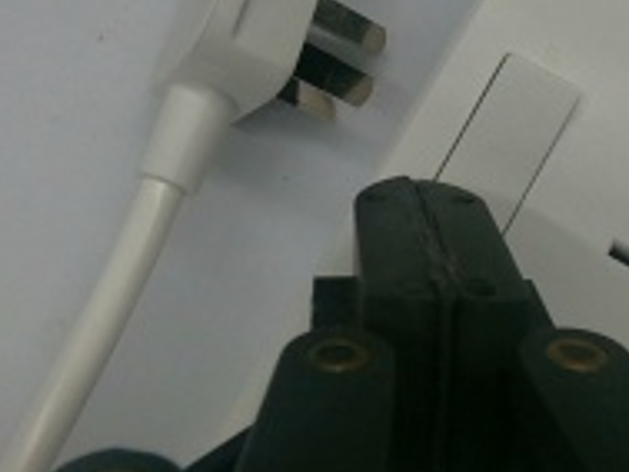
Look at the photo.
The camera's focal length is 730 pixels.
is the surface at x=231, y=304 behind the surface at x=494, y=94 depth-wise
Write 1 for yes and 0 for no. 1
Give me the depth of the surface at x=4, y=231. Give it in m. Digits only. 0.144
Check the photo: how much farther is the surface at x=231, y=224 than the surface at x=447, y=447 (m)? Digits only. 0.063
